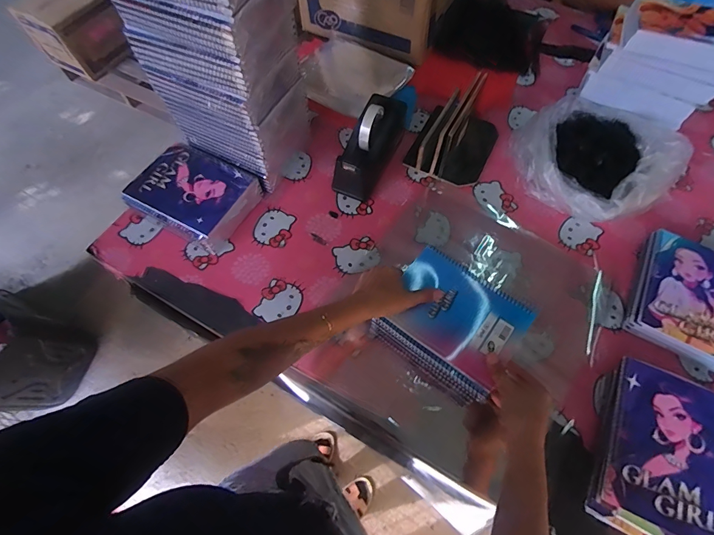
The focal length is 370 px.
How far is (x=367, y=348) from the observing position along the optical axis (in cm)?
62.5

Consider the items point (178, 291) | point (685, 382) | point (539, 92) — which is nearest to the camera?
point (685, 382)

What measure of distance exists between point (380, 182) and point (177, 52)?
0.404 m

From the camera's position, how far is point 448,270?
61.0 centimetres

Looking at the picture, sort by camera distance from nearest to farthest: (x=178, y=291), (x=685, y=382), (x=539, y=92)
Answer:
1. (x=685, y=382)
2. (x=178, y=291)
3. (x=539, y=92)

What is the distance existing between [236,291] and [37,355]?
1.052 meters

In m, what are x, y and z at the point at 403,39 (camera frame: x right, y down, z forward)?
(0.114, -0.562, 0.902)

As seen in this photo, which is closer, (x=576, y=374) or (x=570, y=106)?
(x=576, y=374)

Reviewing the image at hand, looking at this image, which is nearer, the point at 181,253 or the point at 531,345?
the point at 531,345

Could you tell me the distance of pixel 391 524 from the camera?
126.6cm

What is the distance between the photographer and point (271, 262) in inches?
26.95

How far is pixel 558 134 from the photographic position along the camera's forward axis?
28.20 inches

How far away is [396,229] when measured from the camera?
707 millimetres

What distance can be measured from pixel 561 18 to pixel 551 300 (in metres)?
0.900

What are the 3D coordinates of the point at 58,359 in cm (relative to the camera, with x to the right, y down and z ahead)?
(-103.5, 31.9, 131.0)

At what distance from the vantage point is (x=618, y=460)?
484mm

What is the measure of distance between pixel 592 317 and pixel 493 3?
91.0cm

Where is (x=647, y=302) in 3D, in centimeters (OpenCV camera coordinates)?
(46.6, 5.6, 59.5)

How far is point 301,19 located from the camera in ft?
3.187

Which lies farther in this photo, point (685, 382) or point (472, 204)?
point (472, 204)

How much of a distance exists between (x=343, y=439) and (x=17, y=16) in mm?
2630

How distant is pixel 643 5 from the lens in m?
0.689

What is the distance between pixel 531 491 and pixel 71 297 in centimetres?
200.8
